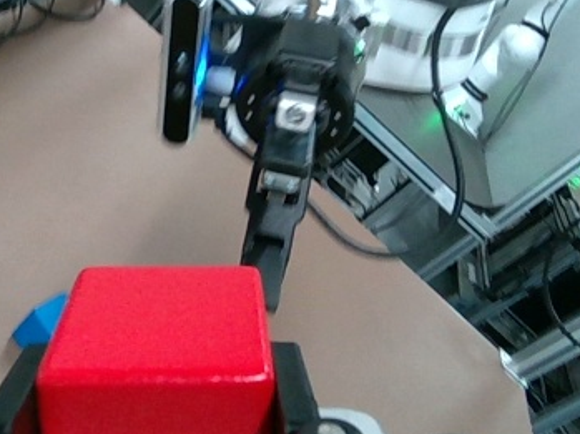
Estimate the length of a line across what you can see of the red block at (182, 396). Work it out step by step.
True span ≈ 4.8 cm
Edges: (39, 396), (273, 396)
Span in pixels = 273 − 39 = 234 px
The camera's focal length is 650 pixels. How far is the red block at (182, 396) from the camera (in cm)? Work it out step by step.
Distance = focal length × true span / span in pixels = 650 × 4.8 / 234 = 13.3 cm
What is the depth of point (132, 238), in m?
0.891
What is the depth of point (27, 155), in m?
0.873
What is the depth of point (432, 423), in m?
1.044
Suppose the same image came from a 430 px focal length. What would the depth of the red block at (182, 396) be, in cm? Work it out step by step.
Distance = focal length × true span / span in pixels = 430 × 4.8 / 234 = 8.8 cm
